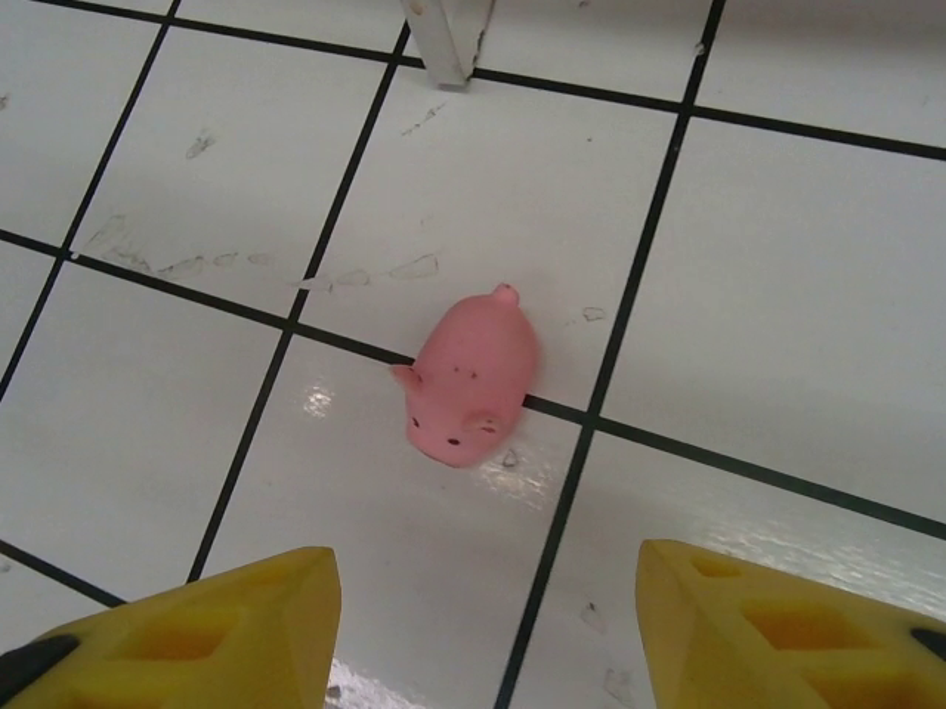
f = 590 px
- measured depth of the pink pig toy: 6 in.
